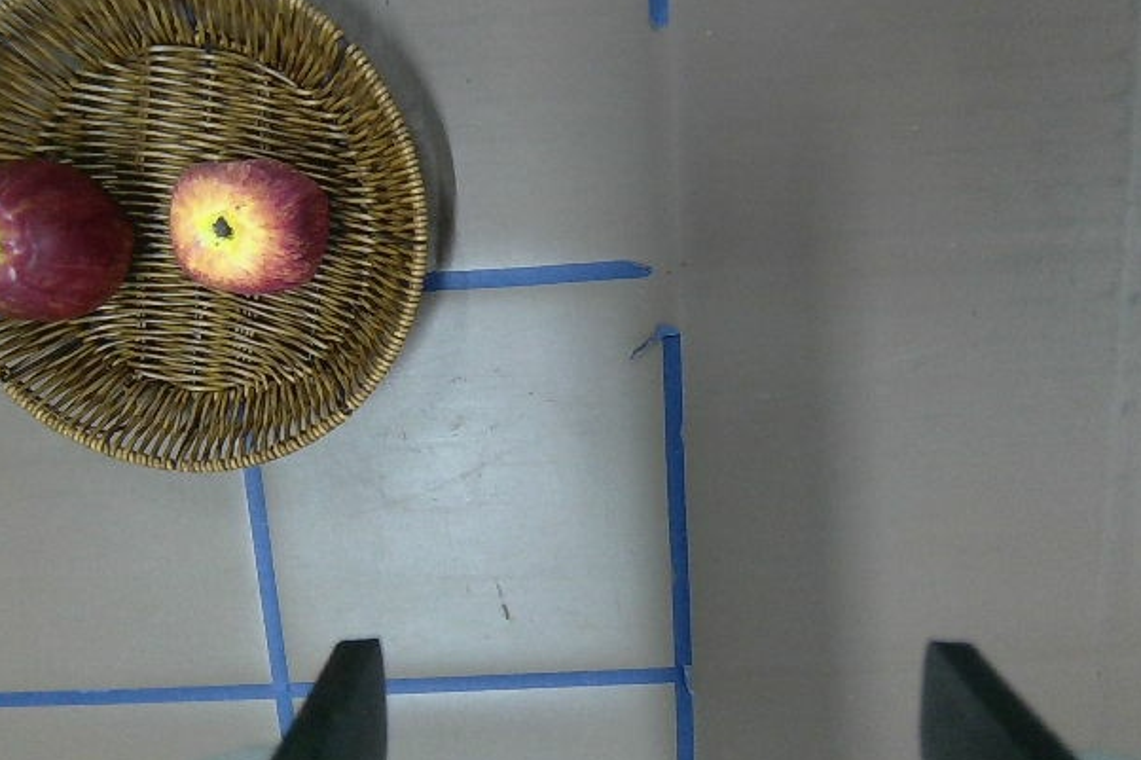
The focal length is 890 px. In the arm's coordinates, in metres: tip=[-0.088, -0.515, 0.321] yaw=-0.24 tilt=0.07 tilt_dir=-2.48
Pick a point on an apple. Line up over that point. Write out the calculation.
Apple: pixel (247, 217)
Spot straight below the gripper: (634, 291)
Offset right in the image: about -0.174 m
Offset up in the image: about 0.047 m
Image right, in the arm's axes = (cos(yaw), sin(yaw)) = (cos(-0.24), sin(-0.24)) = (0.971, -0.238)
Image up, in the arm's axes = (-sin(yaw), cos(yaw)) = (0.238, 0.971)
Move = offset right * image right + offset up * image up = -0.174 * (0.971, -0.238) + 0.047 * (0.238, 0.971) = (-0.158, 0.087) m
New position = tip + move = (-0.088, -0.515) + (-0.158, 0.087) = (-0.246, -0.428) m
Length of the move = sqrt((-0.158)^2 + 0.087^2) = 0.180 m
Lined up already (within 0.02 m)? 0.180 >= 0.02, so no
